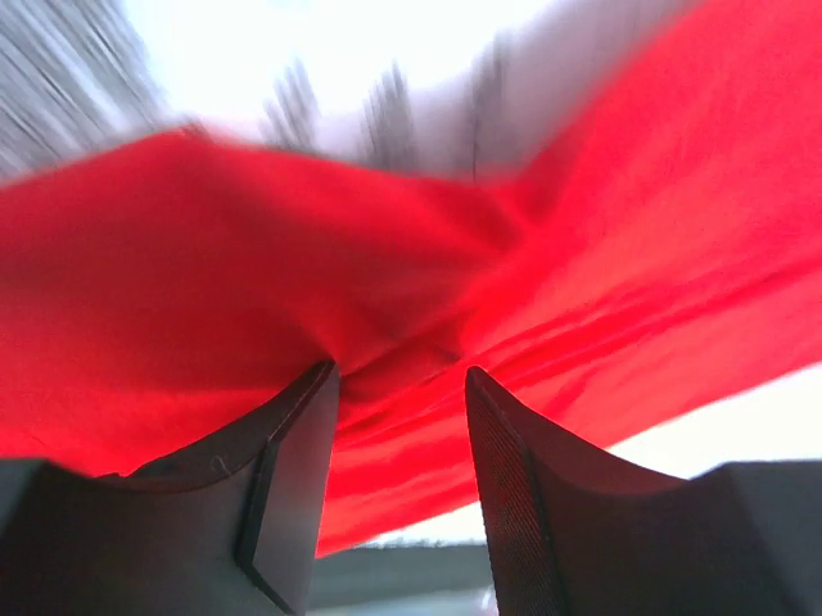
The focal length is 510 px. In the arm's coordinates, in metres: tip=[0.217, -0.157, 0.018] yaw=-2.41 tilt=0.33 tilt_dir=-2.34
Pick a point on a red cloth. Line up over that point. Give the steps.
Red cloth: pixel (635, 281)
Spot straight below the gripper: (395, 371)
Gap right in the image ≈ 0.070 m
Gap up in the image ≈ 0.021 m
Image right, in the arm's axes = (cos(yaw), sin(yaw)) = (cos(-2.41), sin(-2.41)) = (-0.744, -0.668)
Image up, in the arm's axes = (-sin(yaw), cos(yaw)) = (0.668, -0.744)
Move = gap right × image right + gap up × image up = 0.070 × (-0.744, -0.668) + 0.021 × (0.668, -0.744) = (-0.038, -0.062) m
New position = tip + move = (0.217, -0.157) + (-0.038, -0.062) = (0.179, -0.219) m
Length of the move = √((-0.038)² + (-0.062)²) = 0.073 m
Lined up before the move (within 0.02 m)? 0.073 ≥ 0.02, so no
